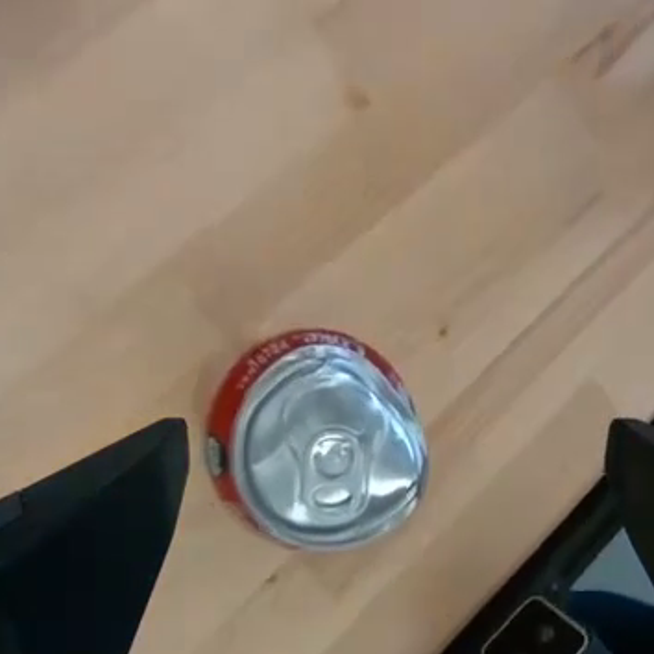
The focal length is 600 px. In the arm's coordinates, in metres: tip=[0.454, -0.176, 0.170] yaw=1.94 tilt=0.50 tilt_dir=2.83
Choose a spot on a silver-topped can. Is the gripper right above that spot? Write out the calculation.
Silver-topped can: pixel (314, 444)
Going straight down, the gripper lands at: (313, 416)
Error right in the picture ~ 0.000 m
Error up in the picture ~ -0.008 m
Picture right, in the arm's axes = (cos(yaw), sin(yaw)) = (cos(1.94), sin(1.94)) = (-0.361, 0.933)
Picture up, in the arm's axes = (-sin(yaw), cos(yaw)) = (-0.933, -0.361)
Move = error right * picture right + error up * picture up = 0.000 * (-0.361, 0.933) + (-0.008) * (-0.933, -0.361) = (0.007, 0.003) m
New position = tip + move = (0.454, -0.176) + (0.007, 0.003) = (0.461, -0.173) m
Length of the move = sqrt(0.007**2 + 0.003**2) = 0.008 m
Lined up (within 0.02 m)? 0.008 < 0.02, so yes
